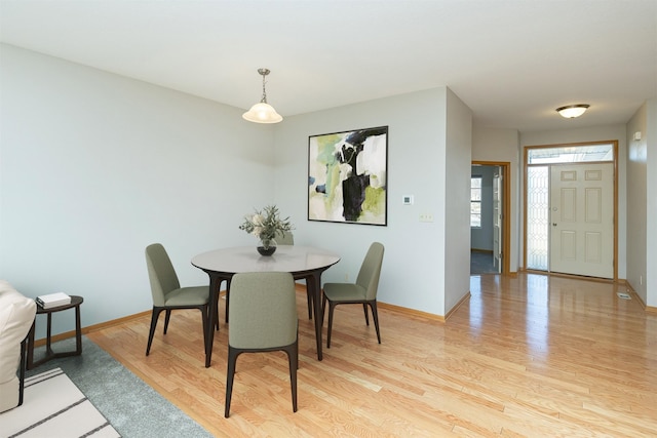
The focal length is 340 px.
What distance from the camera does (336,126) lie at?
449cm

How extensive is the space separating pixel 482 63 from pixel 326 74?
141cm

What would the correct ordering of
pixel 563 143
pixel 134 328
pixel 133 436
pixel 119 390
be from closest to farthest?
pixel 133 436
pixel 119 390
pixel 134 328
pixel 563 143

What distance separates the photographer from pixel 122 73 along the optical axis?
3377 millimetres

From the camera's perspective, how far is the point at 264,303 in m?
2.03

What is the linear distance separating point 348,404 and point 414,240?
2.14m

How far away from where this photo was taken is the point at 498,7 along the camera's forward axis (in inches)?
84.6

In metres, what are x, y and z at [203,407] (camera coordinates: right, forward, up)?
(-0.78, 2.13, -1.18)

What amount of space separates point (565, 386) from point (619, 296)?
321 centimetres

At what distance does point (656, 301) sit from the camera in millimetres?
4004

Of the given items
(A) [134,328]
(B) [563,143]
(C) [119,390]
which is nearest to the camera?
(C) [119,390]

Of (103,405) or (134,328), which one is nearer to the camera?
(103,405)

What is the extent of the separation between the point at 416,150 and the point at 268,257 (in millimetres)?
2048

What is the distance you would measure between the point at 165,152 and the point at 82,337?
6.63 feet

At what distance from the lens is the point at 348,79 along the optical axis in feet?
11.3

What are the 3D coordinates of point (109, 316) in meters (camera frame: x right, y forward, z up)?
(-2.21, 3.44, -0.98)

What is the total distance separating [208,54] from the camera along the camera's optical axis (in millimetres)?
2889

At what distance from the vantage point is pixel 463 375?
2.55 meters

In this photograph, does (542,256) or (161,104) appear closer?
(161,104)

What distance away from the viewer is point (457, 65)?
10.0ft

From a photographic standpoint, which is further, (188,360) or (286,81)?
(286,81)

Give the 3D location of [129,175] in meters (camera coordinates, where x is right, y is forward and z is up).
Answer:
(-2.06, 3.55, 0.45)

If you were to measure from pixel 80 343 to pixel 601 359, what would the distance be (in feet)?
14.0
